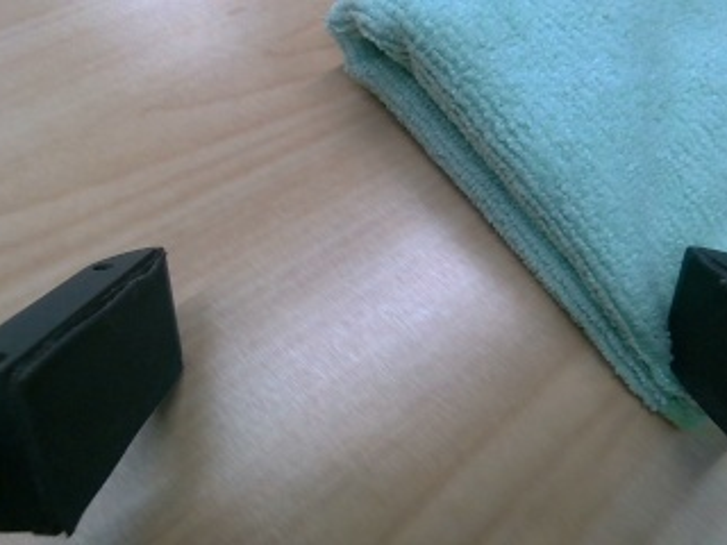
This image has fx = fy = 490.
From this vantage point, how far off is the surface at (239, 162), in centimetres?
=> 11.6
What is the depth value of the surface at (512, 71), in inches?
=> 3.7
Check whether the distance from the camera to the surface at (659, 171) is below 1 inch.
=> Nope.
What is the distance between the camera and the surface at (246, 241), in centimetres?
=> 10.7
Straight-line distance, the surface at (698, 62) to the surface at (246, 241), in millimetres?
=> 105
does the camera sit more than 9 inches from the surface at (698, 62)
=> Nope.
